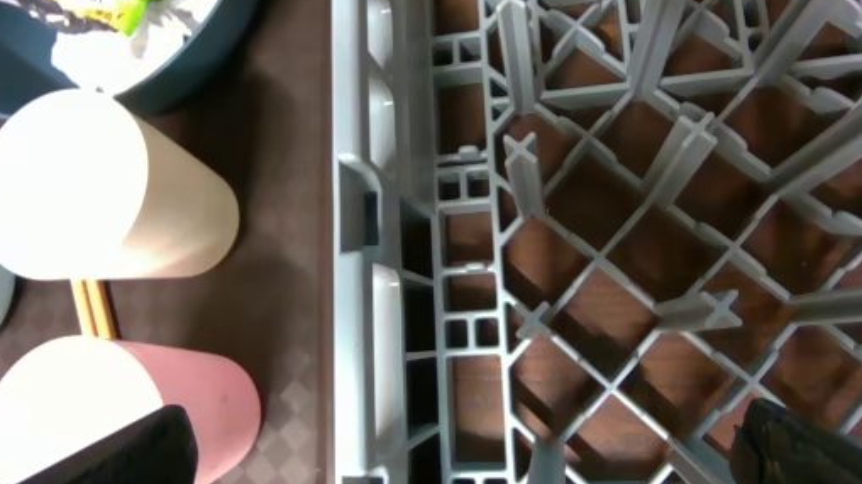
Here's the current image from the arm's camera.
In this image, is the pink cup at (85, 385) less than 200 millimeters from the tips of the fingers?
(A) Yes
(B) No
A

